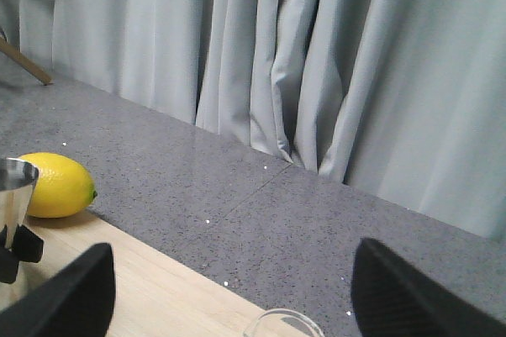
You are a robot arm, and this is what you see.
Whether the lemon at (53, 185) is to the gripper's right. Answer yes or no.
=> no
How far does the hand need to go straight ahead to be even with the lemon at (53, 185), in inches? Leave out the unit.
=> 10.0
